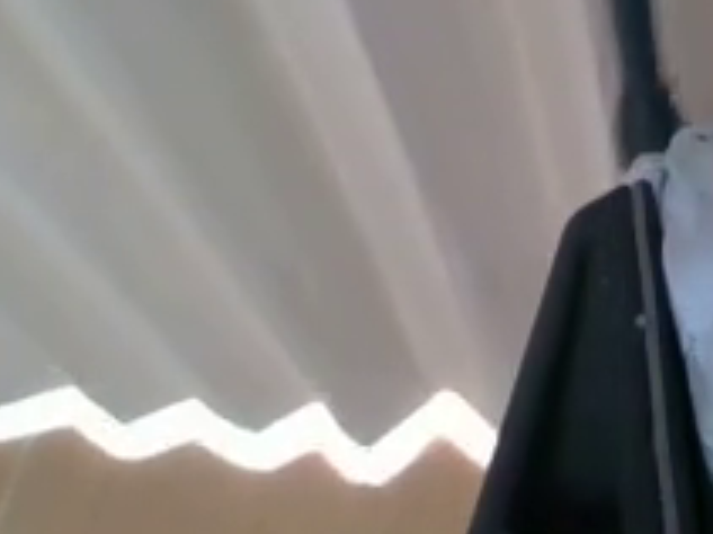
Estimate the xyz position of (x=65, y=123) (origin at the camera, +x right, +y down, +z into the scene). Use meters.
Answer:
(-0.211, -0.109, 0.895)

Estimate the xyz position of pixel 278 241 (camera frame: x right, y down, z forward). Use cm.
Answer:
(-6.1, -2.3, 97.6)

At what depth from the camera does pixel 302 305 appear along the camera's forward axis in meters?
1.054

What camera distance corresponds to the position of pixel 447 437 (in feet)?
4.148

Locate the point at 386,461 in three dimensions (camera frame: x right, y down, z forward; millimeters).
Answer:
(41, 228, 1320)

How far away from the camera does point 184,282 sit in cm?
105.8

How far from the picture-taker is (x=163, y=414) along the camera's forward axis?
4.591ft

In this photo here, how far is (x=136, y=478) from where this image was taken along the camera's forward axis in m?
1.442

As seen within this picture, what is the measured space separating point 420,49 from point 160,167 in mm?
272

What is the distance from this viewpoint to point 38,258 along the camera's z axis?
3.538 ft

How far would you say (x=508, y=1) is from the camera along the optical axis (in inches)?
26.80

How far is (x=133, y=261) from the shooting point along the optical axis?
1.050 m

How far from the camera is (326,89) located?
2.608ft
